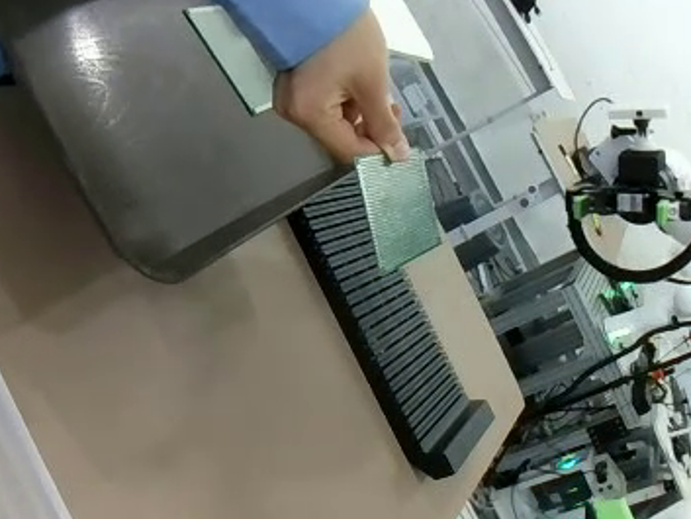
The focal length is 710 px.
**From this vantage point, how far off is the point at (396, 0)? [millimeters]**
It's about 1623 mm away.

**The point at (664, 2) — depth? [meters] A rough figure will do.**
Depth: 3.67 m.

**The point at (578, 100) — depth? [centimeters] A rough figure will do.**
404 cm from the camera.

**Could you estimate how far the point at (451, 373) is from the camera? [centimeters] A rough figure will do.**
Somewhere near 93 cm.

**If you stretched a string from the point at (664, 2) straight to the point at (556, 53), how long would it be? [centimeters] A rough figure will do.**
Somewhere around 73 cm.

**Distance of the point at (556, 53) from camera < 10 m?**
Yep.

